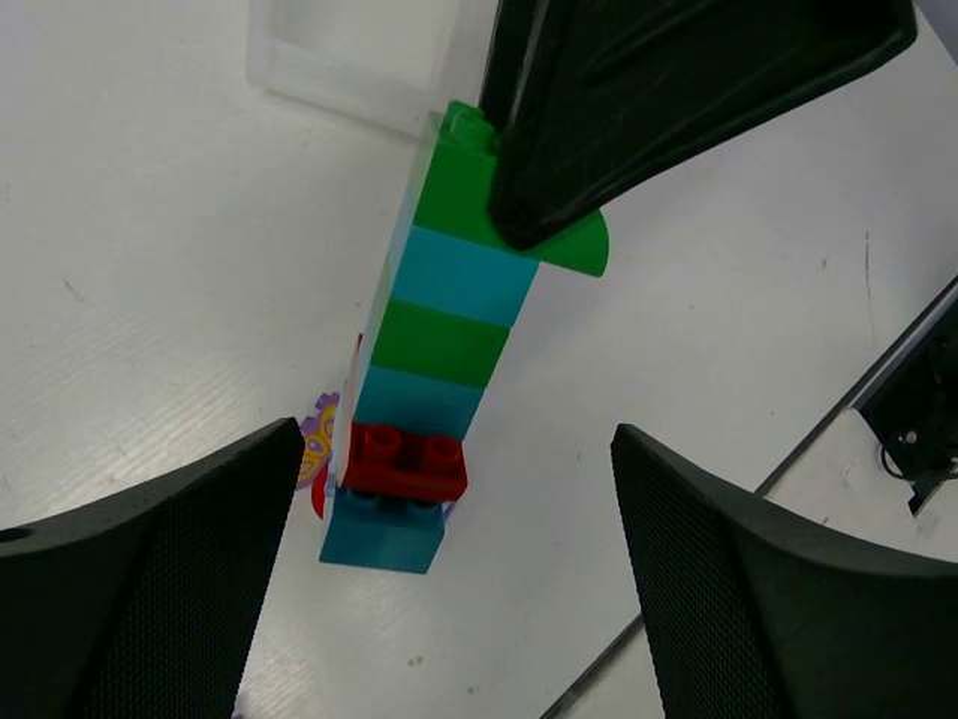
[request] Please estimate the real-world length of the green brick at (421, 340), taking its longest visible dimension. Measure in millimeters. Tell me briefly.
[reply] 30 millimetres, roughly.
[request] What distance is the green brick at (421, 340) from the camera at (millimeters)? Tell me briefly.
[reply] Roughly 143 millimetres.
